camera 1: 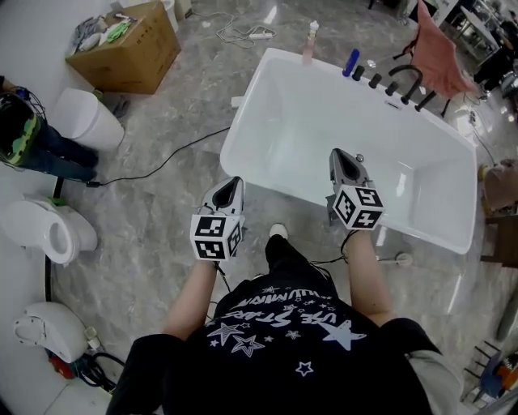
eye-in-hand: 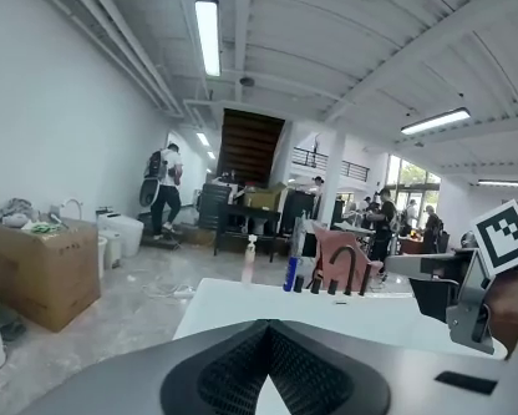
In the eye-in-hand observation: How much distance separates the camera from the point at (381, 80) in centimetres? 185 cm
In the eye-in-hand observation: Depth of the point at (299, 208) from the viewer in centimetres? 370 cm
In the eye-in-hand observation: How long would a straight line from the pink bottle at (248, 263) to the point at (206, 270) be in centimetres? 163 cm
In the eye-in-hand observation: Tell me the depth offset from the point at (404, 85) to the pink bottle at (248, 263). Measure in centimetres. -107 cm
